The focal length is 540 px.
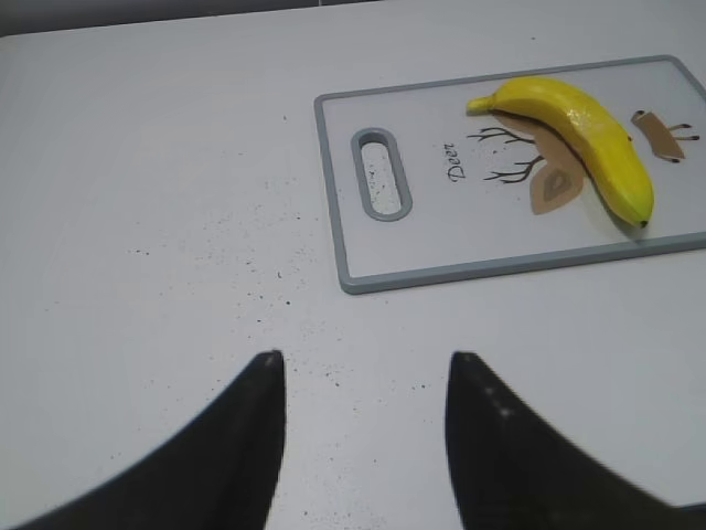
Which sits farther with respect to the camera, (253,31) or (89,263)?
(253,31)

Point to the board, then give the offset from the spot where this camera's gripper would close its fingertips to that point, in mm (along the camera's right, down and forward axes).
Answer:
[441,239], offset (61, -40, 284)

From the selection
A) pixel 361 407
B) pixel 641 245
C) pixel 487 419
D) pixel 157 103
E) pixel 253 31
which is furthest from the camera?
pixel 253 31

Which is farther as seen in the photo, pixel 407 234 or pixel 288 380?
pixel 407 234

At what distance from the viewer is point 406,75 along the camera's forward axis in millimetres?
532

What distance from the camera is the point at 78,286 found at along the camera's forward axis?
1.303ft

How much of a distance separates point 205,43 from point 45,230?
0.27 meters

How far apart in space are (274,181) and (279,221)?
0.144ft

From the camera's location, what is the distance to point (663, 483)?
0.30 metres

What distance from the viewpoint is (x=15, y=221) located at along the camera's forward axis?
43.6cm

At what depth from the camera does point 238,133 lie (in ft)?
1.61

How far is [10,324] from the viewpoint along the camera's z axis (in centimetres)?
38.0

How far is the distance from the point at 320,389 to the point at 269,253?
0.380 ft

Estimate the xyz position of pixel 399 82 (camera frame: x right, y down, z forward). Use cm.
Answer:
(4.2, -16.2, 52.7)

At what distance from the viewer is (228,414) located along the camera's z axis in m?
0.09

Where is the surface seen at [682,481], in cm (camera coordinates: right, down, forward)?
(18.2, 13.0, 30.4)

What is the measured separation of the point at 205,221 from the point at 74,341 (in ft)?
0.41

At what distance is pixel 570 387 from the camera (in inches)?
13.34
